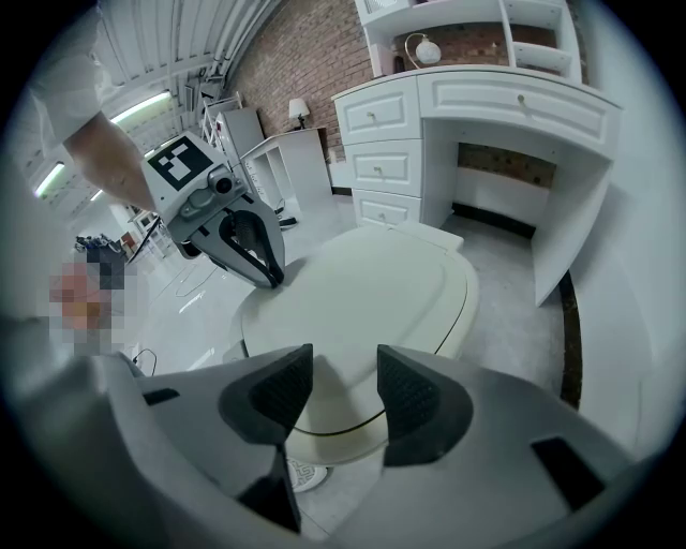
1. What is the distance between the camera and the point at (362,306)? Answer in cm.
That's 14.1 cm.
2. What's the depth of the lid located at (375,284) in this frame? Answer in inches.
Roughly 6.0 in.
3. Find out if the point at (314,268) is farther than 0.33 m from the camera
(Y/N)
N
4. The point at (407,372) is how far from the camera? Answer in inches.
Its depth is about 2.9 in.
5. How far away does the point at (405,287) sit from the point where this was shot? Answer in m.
That's 0.146 m.
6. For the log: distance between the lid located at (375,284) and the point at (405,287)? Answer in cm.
Straight line: 2.8 cm.
